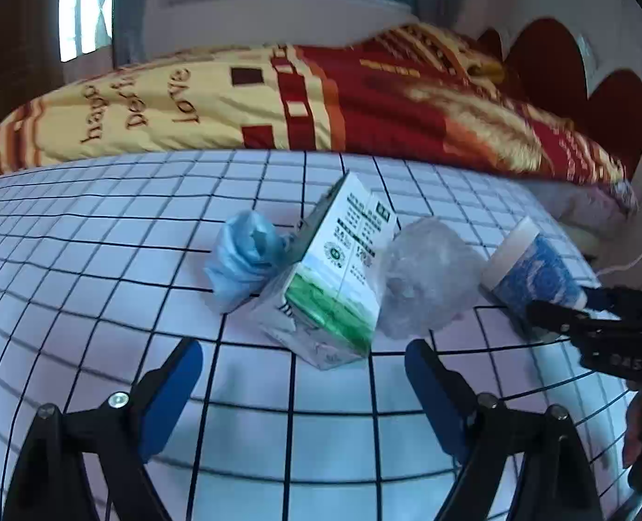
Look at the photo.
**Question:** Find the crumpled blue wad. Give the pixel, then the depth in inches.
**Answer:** (243, 259), 7 inches

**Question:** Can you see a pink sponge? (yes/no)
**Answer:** No.

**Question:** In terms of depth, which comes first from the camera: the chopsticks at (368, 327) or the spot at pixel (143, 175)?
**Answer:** I can't spot any chopsticks.

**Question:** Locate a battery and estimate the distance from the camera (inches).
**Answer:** No battery in view, so I can't say.

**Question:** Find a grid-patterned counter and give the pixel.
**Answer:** (76, 273)

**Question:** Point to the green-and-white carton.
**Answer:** (336, 268)

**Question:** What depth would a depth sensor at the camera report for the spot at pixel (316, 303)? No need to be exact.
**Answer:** It's 5 inches away.

